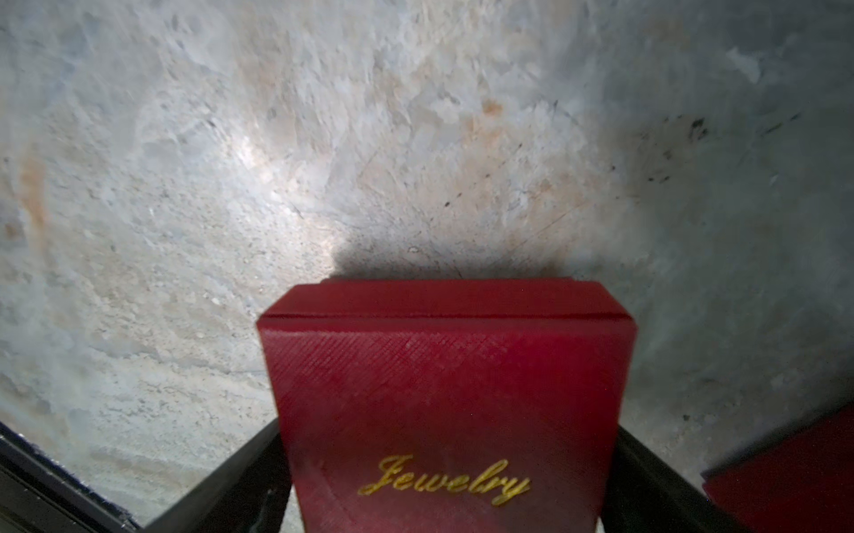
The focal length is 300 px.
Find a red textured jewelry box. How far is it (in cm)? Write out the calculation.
Position in the image: (444, 378)
Opposite edges: (276, 405), (620, 405)
Size in pixels = 620 − 276 = 344 px
Real size ≈ 8.4 cm
Distance = focal length × real size / size in pixels = 300 × 8.4 / 344 = 7.3 cm
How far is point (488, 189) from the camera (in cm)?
8.9
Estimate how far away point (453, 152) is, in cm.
8.6
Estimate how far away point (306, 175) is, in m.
0.090
